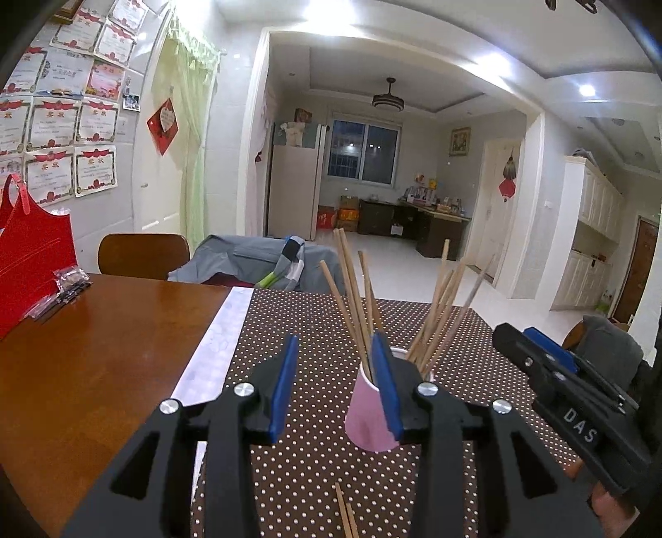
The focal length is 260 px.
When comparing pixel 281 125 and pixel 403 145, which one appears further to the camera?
pixel 403 145

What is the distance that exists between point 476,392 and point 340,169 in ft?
15.602

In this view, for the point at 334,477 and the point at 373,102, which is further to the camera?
the point at 373,102

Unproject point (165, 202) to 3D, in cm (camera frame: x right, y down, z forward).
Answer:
(-121.4, -52.9, 150.2)

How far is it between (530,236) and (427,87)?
255.0 centimetres

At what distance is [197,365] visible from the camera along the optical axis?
1.096 ft

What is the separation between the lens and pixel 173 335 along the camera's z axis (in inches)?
15.23

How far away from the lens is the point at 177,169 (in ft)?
5.129

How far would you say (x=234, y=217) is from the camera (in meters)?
2.048

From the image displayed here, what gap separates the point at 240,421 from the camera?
0.063 metres

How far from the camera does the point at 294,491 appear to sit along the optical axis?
18.9 centimetres

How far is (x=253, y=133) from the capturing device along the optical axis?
1.902 meters

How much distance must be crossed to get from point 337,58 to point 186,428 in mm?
3711

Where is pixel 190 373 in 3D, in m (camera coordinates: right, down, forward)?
(-0.212, 0.145, 0.314)

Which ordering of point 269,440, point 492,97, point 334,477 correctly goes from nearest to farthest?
point 269,440 < point 334,477 < point 492,97

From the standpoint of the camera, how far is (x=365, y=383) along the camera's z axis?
227 mm

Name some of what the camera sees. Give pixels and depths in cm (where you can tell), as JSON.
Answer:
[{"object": "cup", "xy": [368, 417], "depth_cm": 23.1}, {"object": "red bag", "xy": [33, 256]}, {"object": "wooden chair", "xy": [142, 256], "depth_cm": 67.7}, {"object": "small packet", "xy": [69, 282]}, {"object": "brown wooden table", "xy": [82, 352]}]

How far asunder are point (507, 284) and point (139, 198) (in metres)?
3.645
